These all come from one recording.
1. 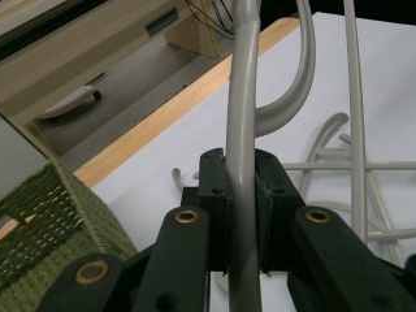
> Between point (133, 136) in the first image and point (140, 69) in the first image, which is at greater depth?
Point (140, 69) in the first image.
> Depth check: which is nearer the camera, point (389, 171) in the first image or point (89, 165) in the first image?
Point (389, 171) in the first image.
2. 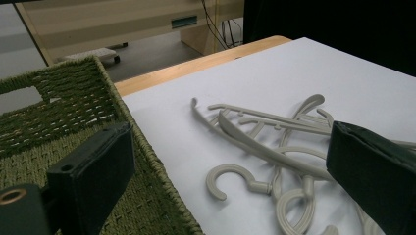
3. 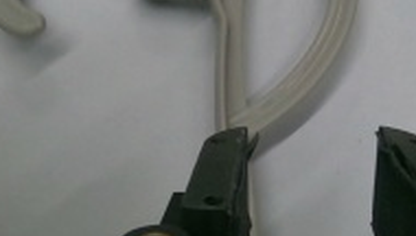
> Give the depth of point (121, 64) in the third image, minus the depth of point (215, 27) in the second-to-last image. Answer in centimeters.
-154.1 cm.
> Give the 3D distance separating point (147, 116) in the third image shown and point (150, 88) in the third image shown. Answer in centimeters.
~1.1 cm.
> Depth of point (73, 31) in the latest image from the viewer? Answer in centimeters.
~18.4 cm.
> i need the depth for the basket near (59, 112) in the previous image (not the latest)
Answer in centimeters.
~32.2 cm.
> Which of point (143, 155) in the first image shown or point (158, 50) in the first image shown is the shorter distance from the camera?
Point (143, 155) in the first image shown.
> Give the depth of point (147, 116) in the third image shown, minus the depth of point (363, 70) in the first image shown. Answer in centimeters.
-31.1 cm.
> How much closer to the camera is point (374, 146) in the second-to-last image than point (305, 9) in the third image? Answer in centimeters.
10.4 cm.
